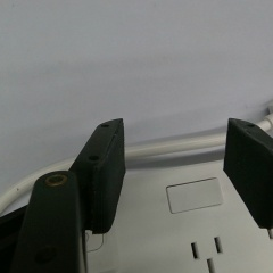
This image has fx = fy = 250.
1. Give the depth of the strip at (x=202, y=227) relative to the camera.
The strip at (x=202, y=227) sits about 0.123 m away.
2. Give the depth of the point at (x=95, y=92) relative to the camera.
The point at (x=95, y=92) sits about 0.164 m away.
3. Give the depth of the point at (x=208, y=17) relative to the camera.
The point at (x=208, y=17) sits about 0.193 m away.
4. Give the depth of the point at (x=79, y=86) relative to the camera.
The point at (x=79, y=86) sits about 0.164 m away.
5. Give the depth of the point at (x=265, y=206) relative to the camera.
The point at (x=265, y=206) sits about 0.078 m away.
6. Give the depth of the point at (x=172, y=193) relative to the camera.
The point at (x=172, y=193) sits about 0.126 m away.
